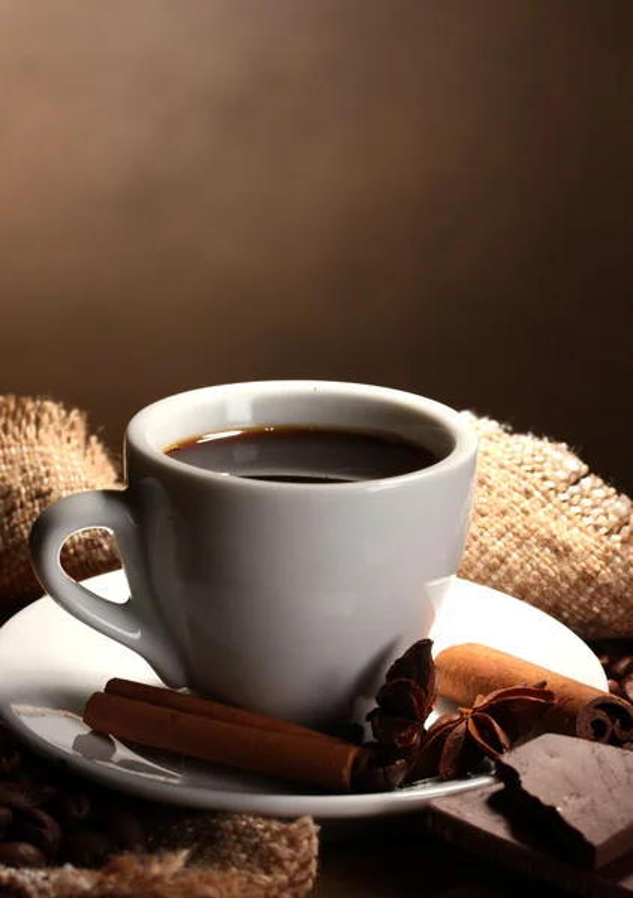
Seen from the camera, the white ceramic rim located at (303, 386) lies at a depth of 51.8 centimetres.
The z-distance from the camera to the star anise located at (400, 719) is 45.7 centimetres.
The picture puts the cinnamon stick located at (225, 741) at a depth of 46.1 centimetres.
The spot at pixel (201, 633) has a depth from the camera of 47.3 centimetres.
